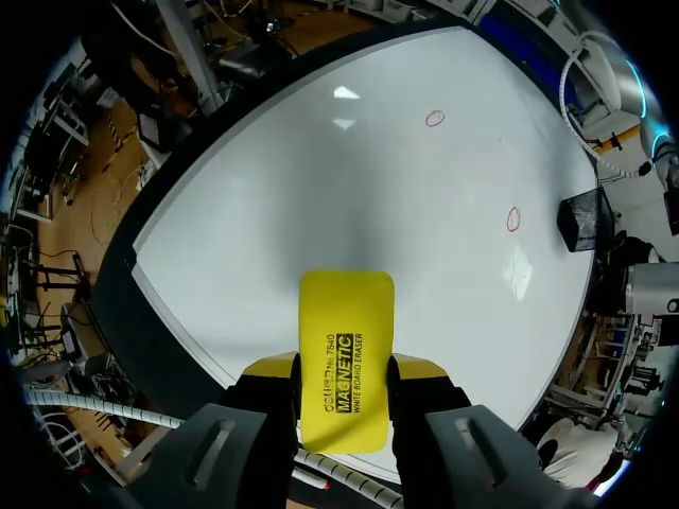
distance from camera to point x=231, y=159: 19.2 centimeters.
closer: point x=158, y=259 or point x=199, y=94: Point x=158, y=259.
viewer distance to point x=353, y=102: 21.1 centimeters.
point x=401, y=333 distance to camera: 19.5 centimeters.
